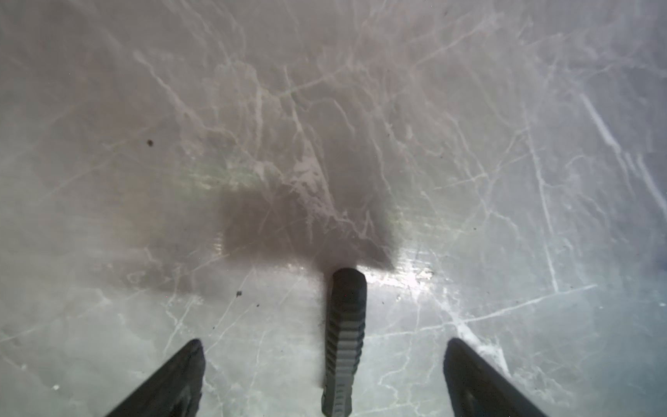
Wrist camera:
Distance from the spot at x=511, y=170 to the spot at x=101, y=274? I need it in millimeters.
181 millimeters.
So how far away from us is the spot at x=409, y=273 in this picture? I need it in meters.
0.124 meters.
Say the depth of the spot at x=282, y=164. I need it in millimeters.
103 millimeters.
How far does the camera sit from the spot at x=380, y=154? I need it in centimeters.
10.6 centimeters.
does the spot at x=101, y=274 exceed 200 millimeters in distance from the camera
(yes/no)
No.
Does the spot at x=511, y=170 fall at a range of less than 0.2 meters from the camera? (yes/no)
Yes.
